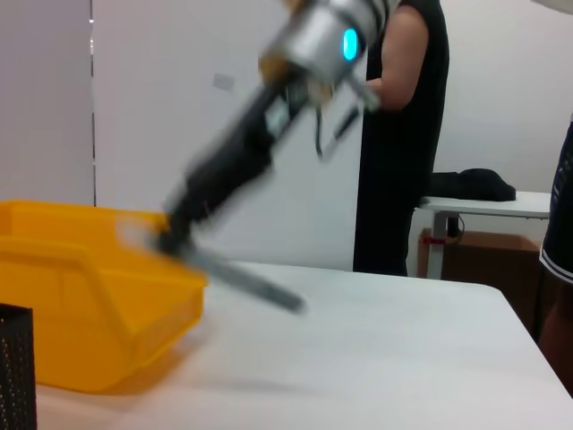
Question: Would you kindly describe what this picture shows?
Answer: A blurred robot arm with a glowing light reaches over a white table beside a yellow bin, with people standing in the background.

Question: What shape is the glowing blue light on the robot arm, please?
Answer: A rounded oval

Question: Compute the norm of the vector from the person at (398, 134) to the spot at pixel (191, 292). Answer in a sentence.
Answer: Measured in 3D, the distance from the person at (398, 134) to the spot at pixel (191, 292) is 96.8 cm.

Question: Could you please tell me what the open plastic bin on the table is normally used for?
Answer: It is normally used for holding and storing items.

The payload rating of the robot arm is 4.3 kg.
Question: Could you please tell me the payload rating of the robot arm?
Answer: The robot arm's payload rating is 4.3 kg.

